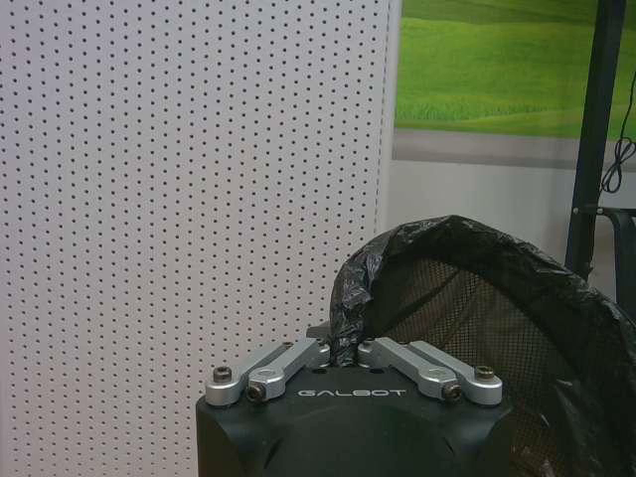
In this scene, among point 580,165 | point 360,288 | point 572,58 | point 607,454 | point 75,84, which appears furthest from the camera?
point 572,58

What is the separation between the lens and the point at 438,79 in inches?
41.76

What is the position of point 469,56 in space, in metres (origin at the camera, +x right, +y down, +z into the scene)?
(0.406, -0.511, 1.059)

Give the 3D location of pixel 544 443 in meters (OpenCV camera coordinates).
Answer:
(0.152, 0.136, 0.263)

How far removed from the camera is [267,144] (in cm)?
53.3

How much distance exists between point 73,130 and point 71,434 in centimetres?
42.9

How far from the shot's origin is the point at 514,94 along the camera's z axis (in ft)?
3.543

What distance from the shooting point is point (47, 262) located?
528 mm

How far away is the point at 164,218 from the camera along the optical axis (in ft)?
1.749

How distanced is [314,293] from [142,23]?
426 mm

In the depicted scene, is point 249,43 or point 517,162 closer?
point 249,43

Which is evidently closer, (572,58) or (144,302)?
(144,302)

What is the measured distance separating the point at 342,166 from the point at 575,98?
932mm

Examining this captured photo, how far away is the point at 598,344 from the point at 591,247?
89.7 centimetres

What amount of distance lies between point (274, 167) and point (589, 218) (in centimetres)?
86.9

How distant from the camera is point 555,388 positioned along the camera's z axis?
10.58 inches

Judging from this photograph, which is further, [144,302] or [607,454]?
[144,302]

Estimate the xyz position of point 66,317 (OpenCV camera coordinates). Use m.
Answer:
(-0.354, 0.103, 0.538)

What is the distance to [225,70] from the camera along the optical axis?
51.8 centimetres

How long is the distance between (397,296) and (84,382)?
0.505m

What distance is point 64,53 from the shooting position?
1.642ft

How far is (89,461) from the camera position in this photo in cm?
56.4

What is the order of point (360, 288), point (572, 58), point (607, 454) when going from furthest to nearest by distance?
point (572, 58), point (607, 454), point (360, 288)
